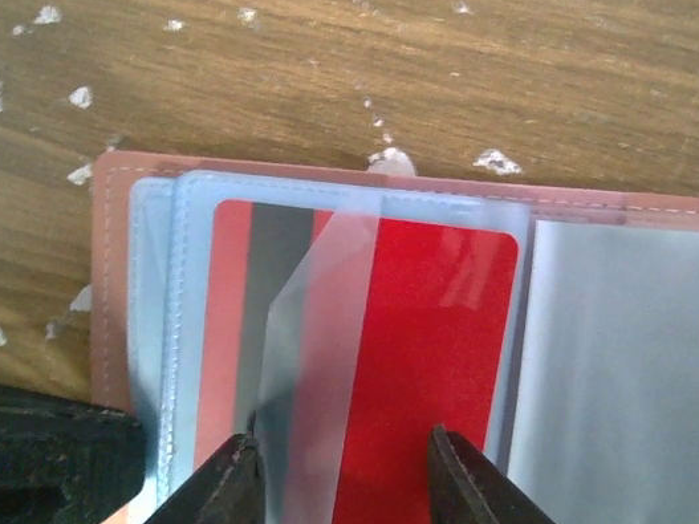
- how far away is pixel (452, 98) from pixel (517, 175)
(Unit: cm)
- 1.9 centimetres
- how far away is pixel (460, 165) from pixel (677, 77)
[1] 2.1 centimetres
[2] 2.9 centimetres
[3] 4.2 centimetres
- [3] 4.2 centimetres
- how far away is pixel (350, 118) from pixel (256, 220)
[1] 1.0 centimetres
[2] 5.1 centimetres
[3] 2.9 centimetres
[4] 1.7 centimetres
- [3] 2.9 centimetres
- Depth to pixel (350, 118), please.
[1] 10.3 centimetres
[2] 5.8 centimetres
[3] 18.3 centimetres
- [1] 10.3 centimetres
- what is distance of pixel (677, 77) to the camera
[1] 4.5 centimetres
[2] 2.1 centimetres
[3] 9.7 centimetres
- [3] 9.7 centimetres
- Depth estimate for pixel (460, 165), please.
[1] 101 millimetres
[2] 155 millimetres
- [1] 101 millimetres
